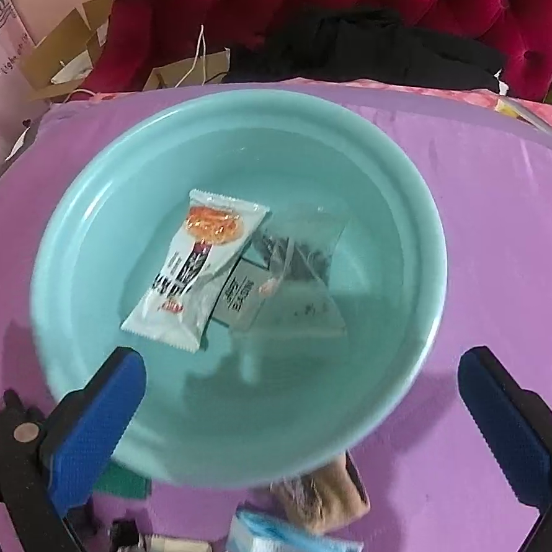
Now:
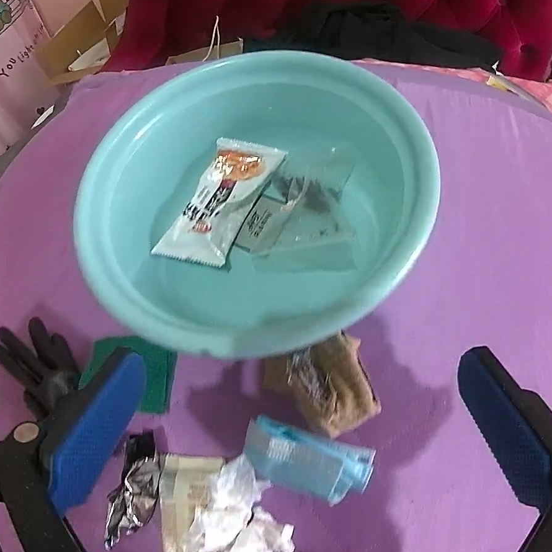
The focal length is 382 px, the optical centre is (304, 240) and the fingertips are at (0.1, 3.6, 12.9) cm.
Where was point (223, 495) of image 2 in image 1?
out of view
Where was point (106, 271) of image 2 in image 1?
[68, 362]
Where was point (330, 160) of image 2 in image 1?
[318, 217]
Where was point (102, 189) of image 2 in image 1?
[60, 264]
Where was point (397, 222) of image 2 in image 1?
[396, 307]
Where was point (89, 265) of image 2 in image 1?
[48, 355]
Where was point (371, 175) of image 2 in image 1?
[364, 233]
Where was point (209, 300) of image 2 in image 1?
[185, 385]
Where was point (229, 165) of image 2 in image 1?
[202, 225]
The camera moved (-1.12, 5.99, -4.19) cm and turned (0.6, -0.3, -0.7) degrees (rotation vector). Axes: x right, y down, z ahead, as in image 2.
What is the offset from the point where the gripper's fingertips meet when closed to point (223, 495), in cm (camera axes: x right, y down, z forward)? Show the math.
Same point in image 1: out of view, so can't triangulate
Depth by eye ≈ 19.9 cm
Right of the camera ≈ -5.1 cm
Down from the camera ≈ 16.2 cm
From the fingertips = (right, down, depth) - fingertips = (-5.1, 16.2, 19.9) - (0.1, 3.6, 12.9) = (-5.2, 12.6, 7.0) cm
Between the fingers? no
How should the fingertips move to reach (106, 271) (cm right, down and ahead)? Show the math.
Same point in image 1: (68, 362)
Lens distortion: too large to triangulate
Depth by eye ≈ 23.3 cm
Right of the camera ≈ -13.3 cm
Down from the camera ≈ 2.1 cm
From the fingertips = (right, down, depth) - fingertips = (-13.3, 2.1, 23.3) - (0.1, 3.6, 12.9) = (-13.4, -1.5, 10.4) cm
Between the fingers? no
